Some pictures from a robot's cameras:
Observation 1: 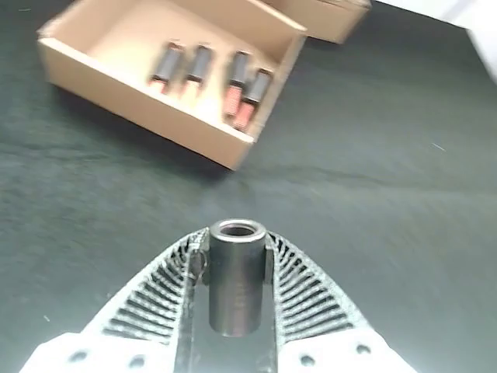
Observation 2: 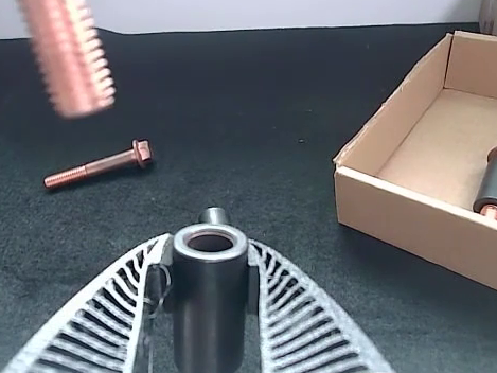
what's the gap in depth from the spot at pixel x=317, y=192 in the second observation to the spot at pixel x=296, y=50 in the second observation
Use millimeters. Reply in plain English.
Estimated 128 mm.
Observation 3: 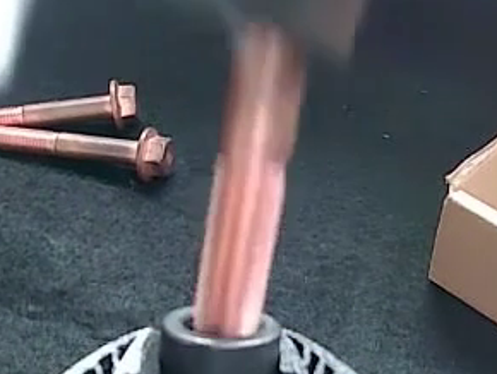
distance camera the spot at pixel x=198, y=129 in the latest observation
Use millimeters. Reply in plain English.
Estimated at 339 mm.
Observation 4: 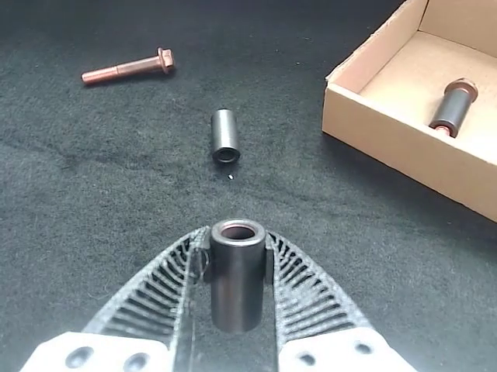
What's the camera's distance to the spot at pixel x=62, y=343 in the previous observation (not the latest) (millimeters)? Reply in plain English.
I'd estimate 254 mm.
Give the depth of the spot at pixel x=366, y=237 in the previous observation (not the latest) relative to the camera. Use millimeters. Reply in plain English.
About 291 mm from the camera.
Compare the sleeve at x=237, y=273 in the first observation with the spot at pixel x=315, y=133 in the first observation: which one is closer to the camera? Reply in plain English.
It's the sleeve at x=237, y=273 in the first observation.
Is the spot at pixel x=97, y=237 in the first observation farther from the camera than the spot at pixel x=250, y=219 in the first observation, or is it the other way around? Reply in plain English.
The spot at pixel x=250, y=219 in the first observation, it's more distant.
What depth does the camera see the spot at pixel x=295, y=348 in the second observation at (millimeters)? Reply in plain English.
Somewhere near 96 mm.
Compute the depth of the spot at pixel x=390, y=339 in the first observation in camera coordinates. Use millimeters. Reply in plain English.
Estimated at 267 mm.
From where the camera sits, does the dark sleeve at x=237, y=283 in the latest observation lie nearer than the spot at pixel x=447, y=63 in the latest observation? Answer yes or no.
yes
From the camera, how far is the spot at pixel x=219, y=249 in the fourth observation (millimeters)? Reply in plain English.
It's about 119 mm away.
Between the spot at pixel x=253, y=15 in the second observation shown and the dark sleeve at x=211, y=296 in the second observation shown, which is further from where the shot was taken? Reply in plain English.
The spot at pixel x=253, y=15 in the second observation shown lies farther out.
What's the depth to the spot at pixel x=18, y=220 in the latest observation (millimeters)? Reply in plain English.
Close to 232 mm.
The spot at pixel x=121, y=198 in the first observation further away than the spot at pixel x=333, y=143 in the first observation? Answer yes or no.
no
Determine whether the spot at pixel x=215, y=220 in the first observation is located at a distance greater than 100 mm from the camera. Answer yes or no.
yes
